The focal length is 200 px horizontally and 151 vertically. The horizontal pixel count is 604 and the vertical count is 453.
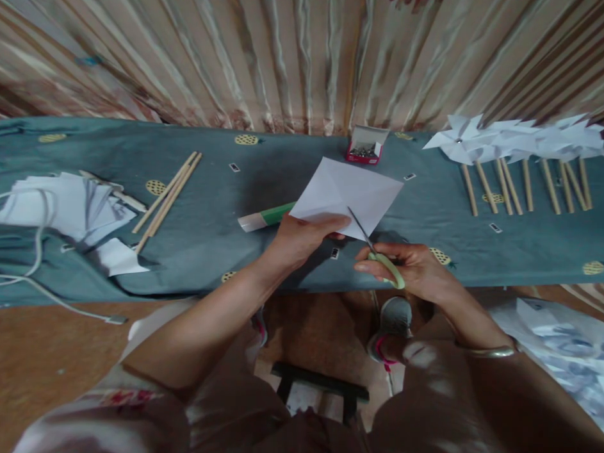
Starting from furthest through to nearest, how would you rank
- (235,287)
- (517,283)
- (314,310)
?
(314,310) > (517,283) > (235,287)

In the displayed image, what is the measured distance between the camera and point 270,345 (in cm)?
63.7

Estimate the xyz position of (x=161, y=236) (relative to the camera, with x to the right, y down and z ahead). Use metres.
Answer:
(-0.201, 0.019, 0.315)

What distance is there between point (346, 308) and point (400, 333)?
0.603 feet

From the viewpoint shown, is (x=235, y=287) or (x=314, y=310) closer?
(x=235, y=287)

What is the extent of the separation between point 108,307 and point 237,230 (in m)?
0.766

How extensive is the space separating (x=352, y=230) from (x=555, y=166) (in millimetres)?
458

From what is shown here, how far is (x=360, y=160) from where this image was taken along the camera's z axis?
0.347 m

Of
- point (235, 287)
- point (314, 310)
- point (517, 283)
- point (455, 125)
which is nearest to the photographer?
point (235, 287)

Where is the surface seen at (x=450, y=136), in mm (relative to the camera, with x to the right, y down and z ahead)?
(267, -215, 354)

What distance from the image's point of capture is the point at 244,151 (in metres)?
0.367

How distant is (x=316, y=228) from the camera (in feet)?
0.677

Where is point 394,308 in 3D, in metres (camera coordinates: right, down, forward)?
(0.299, 0.354, 0.627)

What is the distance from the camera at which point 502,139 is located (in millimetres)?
340

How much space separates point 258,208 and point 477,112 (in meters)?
0.745

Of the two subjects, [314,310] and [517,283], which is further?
[314,310]

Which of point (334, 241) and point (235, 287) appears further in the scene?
point (334, 241)

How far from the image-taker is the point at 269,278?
21.0 cm

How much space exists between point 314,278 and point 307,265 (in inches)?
0.99

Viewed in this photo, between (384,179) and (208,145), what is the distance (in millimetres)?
310

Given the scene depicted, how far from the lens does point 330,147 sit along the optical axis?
0.370 m

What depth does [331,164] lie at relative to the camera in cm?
23.7

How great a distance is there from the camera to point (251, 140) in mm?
370
